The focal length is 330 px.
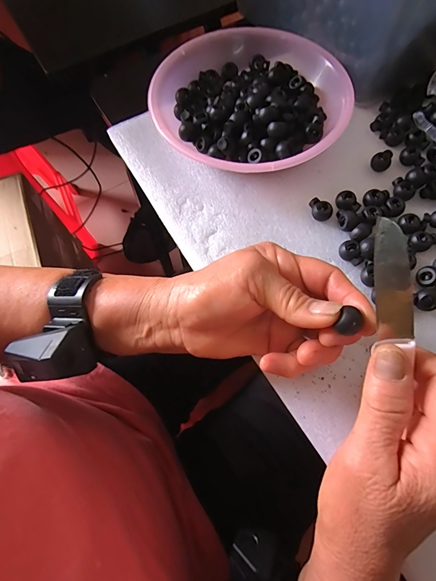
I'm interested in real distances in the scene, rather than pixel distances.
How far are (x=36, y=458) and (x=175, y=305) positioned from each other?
0.124m

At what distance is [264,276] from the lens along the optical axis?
0.205 metres

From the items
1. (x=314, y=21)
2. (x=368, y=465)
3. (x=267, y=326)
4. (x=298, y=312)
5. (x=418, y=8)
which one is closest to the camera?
(x=368, y=465)

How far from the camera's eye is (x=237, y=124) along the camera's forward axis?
1.009 feet

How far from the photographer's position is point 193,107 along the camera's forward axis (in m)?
0.348

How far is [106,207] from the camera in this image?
1195 mm

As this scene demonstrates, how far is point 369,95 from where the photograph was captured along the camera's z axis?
34.1 cm

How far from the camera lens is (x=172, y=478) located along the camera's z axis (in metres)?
0.338

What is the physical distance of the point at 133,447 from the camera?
1.062 feet

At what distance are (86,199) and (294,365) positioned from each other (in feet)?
3.997

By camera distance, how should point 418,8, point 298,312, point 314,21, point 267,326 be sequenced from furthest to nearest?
point 314,21 > point 418,8 > point 267,326 > point 298,312

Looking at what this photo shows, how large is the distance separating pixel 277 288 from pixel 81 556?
187mm

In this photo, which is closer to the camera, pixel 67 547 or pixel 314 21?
pixel 67 547

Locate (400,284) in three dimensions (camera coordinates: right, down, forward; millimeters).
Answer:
(92, -3, 167)

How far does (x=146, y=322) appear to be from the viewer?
9.33 inches

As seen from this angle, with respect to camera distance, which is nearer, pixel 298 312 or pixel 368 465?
pixel 368 465

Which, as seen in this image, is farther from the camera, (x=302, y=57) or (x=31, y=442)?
(x=302, y=57)

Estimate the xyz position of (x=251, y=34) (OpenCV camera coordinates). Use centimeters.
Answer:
(3.6, -27.5, 35.3)

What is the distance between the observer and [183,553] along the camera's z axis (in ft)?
0.873

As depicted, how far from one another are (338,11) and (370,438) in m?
0.366

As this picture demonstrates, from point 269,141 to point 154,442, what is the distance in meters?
0.328

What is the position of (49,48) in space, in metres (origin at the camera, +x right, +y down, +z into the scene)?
(-0.308, -0.443, 0.604)

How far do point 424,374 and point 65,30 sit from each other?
76.1 centimetres
